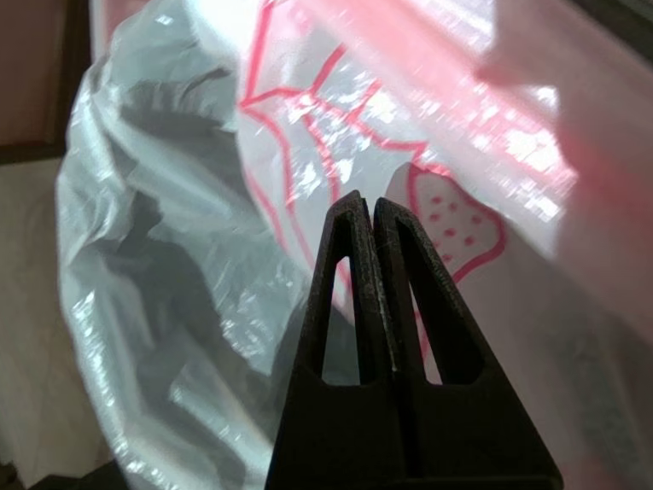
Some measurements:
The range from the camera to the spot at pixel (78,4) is 0.551 m.
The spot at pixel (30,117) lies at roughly 0.593 m from the camera.
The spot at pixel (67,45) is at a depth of 0.565 m.
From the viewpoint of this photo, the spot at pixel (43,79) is 0.577 m away.
